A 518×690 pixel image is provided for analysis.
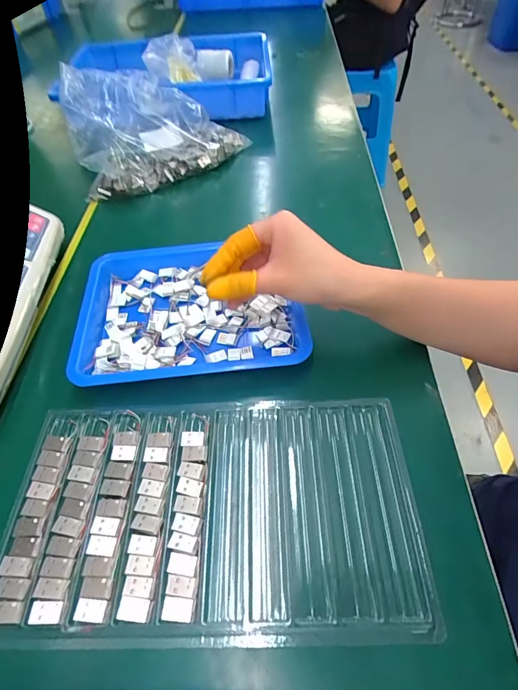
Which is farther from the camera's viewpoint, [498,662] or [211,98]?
[211,98]

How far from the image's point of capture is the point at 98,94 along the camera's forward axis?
60.1 centimetres

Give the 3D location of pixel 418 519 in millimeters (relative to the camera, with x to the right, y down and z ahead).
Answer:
(115, 126, 281)

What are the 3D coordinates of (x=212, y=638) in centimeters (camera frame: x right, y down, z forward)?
(-2.8, 18.1, 24.1)

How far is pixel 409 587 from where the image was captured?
252 millimetres

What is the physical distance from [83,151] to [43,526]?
489 mm

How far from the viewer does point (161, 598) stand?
25.0 centimetres

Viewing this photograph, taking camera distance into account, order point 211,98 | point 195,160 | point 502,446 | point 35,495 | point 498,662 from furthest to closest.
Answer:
point 502,446 > point 211,98 > point 195,160 > point 35,495 > point 498,662

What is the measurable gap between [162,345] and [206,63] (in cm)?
64.1

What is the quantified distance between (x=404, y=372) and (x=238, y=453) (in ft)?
0.549

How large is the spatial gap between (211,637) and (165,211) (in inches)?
20.57

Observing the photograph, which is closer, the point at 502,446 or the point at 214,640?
the point at 214,640

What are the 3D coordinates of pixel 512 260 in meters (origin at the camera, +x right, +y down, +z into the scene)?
(1.197, -0.400, 1.844)

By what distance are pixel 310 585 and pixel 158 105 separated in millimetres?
645

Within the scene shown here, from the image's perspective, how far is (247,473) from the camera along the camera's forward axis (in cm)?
30.5

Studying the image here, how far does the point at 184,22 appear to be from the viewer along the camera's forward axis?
3.916 ft

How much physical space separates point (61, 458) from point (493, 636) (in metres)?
0.319

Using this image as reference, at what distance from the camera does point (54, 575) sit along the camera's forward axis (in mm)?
260

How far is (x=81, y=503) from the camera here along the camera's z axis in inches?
11.31

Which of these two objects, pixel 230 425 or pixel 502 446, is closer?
pixel 230 425

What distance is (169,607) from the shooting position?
0.246m

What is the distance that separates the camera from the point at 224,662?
23.9 cm

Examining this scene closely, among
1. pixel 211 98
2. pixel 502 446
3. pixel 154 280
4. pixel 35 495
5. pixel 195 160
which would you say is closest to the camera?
pixel 35 495
